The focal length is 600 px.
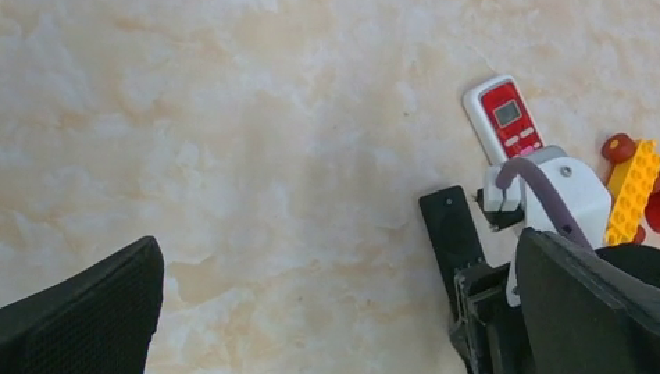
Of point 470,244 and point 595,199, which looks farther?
point 470,244

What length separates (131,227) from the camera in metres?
0.37

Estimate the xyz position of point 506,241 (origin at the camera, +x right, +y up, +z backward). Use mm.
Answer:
(144, -44, -487)

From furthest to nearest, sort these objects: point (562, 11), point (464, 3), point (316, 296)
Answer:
point (562, 11)
point (464, 3)
point (316, 296)

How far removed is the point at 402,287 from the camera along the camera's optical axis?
1.445 ft

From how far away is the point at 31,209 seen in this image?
13.62 inches

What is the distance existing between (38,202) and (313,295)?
0.18 meters

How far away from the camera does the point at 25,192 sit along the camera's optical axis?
34.6cm

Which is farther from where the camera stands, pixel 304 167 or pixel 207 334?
pixel 304 167

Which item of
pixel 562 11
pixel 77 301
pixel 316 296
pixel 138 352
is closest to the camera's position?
pixel 77 301

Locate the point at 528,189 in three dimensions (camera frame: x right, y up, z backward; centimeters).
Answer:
(10.2, -0.1, -30.3)

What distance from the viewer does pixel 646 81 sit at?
600 mm

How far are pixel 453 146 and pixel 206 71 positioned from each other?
203 millimetres

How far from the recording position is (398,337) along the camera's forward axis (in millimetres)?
432

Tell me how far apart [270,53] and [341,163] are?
9.3 cm

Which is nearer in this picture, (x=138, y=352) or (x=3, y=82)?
(x=138, y=352)

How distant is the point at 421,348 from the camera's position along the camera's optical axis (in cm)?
43.9

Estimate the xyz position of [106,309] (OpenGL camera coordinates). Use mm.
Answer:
(-40, -22, -109)

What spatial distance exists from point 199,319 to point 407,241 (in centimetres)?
16.2

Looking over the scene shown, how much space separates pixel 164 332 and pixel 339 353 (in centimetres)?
11.8

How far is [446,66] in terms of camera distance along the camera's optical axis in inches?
19.36

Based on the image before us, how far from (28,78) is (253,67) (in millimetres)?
140

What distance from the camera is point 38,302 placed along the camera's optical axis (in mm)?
101
